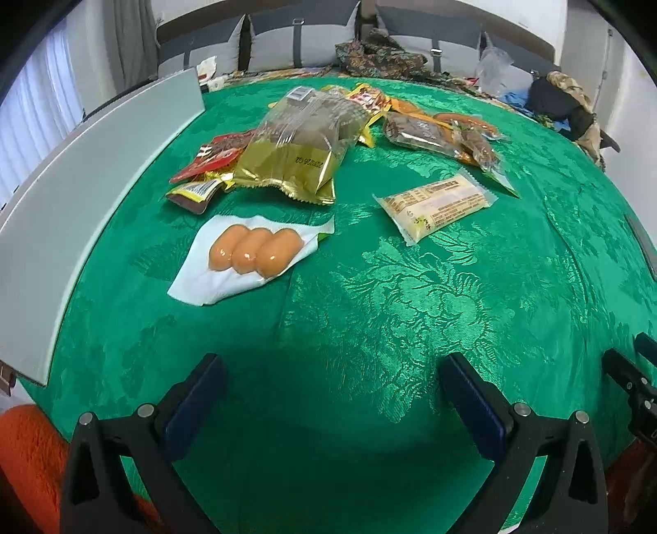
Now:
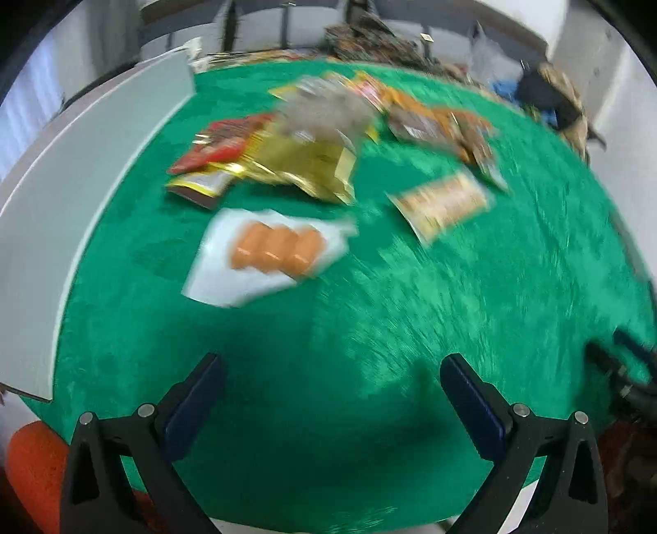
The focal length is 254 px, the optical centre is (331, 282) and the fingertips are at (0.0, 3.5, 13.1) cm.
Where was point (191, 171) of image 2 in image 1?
[189, 181]
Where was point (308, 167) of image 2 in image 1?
[291, 171]
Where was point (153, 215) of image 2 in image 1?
[151, 221]
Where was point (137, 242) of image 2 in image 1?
[135, 245]
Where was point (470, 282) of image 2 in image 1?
[466, 286]
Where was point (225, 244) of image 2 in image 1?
[209, 247]
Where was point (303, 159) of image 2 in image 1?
[286, 163]
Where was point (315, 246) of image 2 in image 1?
[293, 248]
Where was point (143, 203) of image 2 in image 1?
[145, 210]
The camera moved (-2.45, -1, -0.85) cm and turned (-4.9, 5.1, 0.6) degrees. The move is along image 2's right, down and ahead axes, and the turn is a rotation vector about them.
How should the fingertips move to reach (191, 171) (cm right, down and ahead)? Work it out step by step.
Match in image 1: (189, 181)
Lens distortion: too large to triangulate
Depth ≈ 17.2 cm
Right of the camera ≈ -11.6 cm
Down from the camera ≈ -9.2 cm
Offset = (right, down, depth) - fingertips = (-11.6, -9.2, 17.2) - (0.0, 3.5, 13.1) = (-11.6, -12.7, 4.1) cm
Would closing now pinch that exact spot? no
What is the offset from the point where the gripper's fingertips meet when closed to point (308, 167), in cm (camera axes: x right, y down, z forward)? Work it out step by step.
Match in image 1: (291, 171)
Lens distortion: small
With the camera's turn undone = (291, 171) rotated by (4.9, -5.1, -0.6) degrees = (264, 142)
Disparity in x = 264 - 308 = -44 px
Pixels from centre = 264 - 331 = -67 px
Depth = (focal length × move right - pixels from centre × move ahead) / disparity = (254 × (-2.45) - (-67) × (-0.85)) / (-44) = (-622.3 - 56.95) / (-44) = -679.25 / (-44) = 15.4 cm
Right of the camera ≈ -1.5 cm
Down from the camera ≈ -7.6 cm
Offset = (right, down, depth) - fingertips = (-1.5, -7.6, 15.4) - (0.0, 3.5, 13.1) = (-1.5, -11.1, 2.3) cm
Would closing now pinch that exact spot? no
